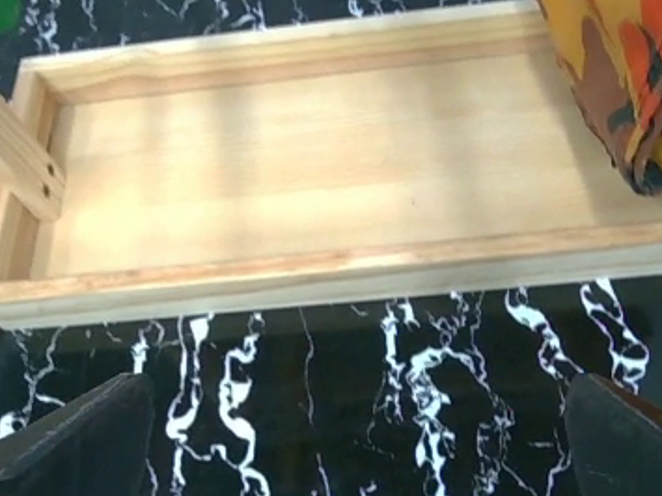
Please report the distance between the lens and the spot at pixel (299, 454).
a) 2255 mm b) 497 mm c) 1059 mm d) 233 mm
b)

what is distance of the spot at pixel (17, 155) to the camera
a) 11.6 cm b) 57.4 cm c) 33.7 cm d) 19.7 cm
b)

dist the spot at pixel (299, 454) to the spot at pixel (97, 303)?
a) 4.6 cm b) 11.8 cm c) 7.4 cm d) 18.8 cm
d)

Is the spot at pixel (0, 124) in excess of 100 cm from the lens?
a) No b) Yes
a)

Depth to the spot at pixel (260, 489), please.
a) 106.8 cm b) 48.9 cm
b)

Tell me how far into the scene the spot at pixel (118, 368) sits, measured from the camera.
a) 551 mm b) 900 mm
a)

